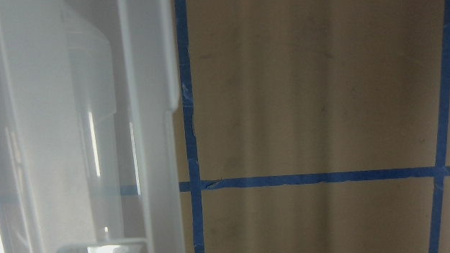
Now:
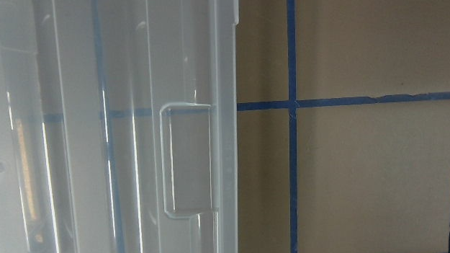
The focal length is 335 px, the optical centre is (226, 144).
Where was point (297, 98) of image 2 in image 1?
[447, 164]
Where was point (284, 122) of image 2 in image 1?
[427, 194]
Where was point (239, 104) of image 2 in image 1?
[369, 171]
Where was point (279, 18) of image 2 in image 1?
[431, 59]
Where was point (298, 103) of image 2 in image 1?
[447, 170]
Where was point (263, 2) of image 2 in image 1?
[412, 39]
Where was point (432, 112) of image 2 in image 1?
out of view
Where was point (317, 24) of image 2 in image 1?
out of view
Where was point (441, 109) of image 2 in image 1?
out of view
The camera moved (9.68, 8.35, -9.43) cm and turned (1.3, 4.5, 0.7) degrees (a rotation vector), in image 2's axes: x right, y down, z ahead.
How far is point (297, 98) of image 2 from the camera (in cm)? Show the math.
Match in image 1: (447, 164)
Lens distortion: small
Without the rotation = (447, 164) rotated by (-1.3, -4.5, -0.7) degrees = (412, 168)
Disparity in x = 412 - 297 = 115 px
Pixels from centre = 412 - 226 = 186 px
Depth = (focal length * move right - pixels from centre * move ahead) / disparity = (335 * 9.68 - 186 * (-9.43)) / 115 = (3242.8 - (-1753.98)) / 115 = 4996.78 / 115 = 43.5 cm
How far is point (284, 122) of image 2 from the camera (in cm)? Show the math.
Match in image 1: (427, 194)
Lens distortion: small
Without the rotation = (427, 194) rotated by (-1.3, -4.5, -0.7) degrees = (394, 197)
Disparity in x = 394 - 284 = 110 px
Pixels from centre = 394 - 226 = 168 px
Depth = (focal length * move right - pixels from centre * move ahead) / disparity = (335 * 9.68 - 168 * (-9.43)) / 110 = (3242.8 - (-1584.24)) / 110 = 4827.04 / 110 = 43.9 cm
